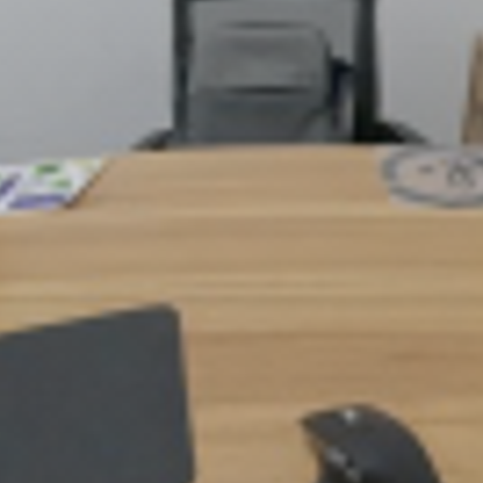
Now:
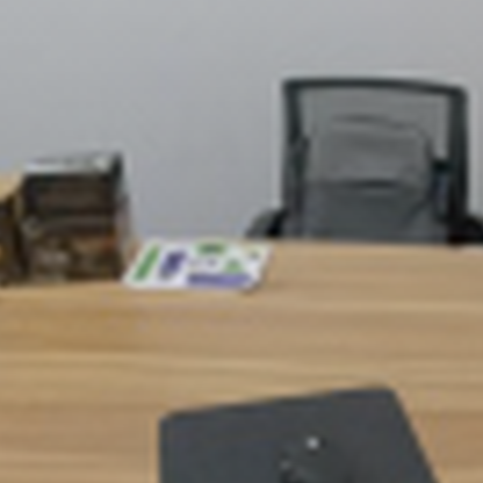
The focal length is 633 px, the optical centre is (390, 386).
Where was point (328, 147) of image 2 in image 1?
[212, 55]
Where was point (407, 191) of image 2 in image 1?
[302, 96]
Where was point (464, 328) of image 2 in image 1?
[299, 232]
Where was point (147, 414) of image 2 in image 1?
out of view
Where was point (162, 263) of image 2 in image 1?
out of view
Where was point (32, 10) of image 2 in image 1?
out of view
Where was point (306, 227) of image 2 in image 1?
[188, 142]
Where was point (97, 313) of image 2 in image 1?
out of view
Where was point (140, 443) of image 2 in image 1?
out of view
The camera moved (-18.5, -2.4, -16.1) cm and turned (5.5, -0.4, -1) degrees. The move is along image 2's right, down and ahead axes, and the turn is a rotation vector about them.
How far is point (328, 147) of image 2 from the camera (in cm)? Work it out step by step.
Match in image 1: (212, 55)
Lens distortion: too large to triangulate
Depth ≈ 125.3 cm
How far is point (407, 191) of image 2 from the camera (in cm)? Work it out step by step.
Match in image 1: (302, 96)
Lens distortion: too large to triangulate
Depth ≈ 131.9 cm
